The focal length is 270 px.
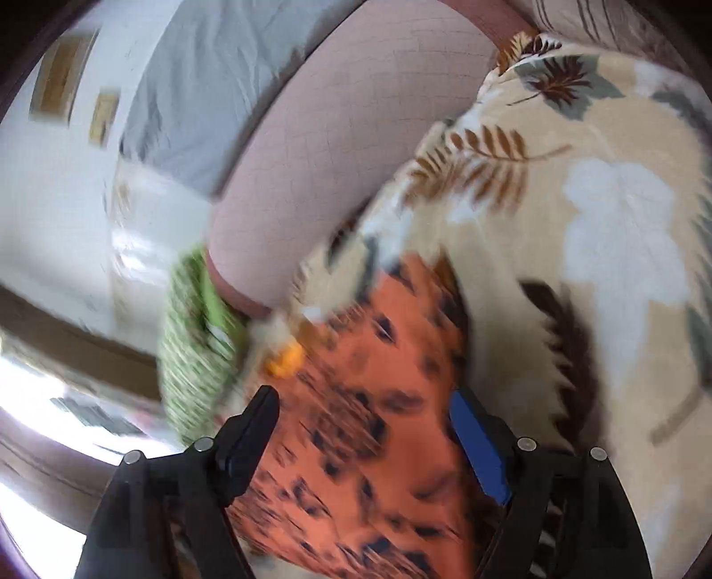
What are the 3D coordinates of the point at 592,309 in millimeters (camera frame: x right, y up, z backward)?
(119, 2, -103)

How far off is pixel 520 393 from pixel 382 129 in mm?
356

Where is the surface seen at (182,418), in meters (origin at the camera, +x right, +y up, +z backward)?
(-0.502, -0.297, -0.612)

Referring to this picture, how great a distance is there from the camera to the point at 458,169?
21.5 centimetres

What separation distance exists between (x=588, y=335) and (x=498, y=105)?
9.72 inches

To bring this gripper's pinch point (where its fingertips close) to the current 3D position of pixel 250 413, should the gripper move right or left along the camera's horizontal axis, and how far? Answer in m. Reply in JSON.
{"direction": "left", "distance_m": 0.041}

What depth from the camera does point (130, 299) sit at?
0.924 meters

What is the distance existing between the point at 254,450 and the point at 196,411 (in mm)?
683

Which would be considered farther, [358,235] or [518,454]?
[358,235]

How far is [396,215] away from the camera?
271 mm

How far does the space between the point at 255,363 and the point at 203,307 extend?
24.0 centimetres

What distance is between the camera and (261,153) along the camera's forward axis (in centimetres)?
38.1

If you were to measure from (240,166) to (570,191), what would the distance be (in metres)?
0.507

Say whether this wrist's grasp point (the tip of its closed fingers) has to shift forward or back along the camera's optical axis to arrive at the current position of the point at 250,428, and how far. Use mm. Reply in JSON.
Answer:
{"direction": "back", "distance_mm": 46}

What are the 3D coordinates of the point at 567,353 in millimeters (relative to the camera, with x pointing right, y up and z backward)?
(107, -21, -111)

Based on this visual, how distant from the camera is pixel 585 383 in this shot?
9.7 centimetres

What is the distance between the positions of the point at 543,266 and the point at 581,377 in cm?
6.9

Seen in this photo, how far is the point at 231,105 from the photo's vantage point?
355mm

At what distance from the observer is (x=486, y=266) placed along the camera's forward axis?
0.172 metres

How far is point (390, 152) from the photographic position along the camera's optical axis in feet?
1.102

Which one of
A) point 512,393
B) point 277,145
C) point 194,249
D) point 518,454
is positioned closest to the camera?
point 518,454

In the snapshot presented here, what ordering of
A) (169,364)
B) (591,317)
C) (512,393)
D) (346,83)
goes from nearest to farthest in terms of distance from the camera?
1. (591,317)
2. (512,393)
3. (346,83)
4. (169,364)

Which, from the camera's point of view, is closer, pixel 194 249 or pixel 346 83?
pixel 346 83

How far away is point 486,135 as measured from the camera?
0.653ft

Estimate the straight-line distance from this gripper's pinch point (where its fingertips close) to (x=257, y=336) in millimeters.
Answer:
484

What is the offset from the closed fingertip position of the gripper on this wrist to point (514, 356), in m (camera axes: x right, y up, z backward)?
(0.087, 0.012, -0.009)

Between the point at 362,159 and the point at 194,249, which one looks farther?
the point at 194,249
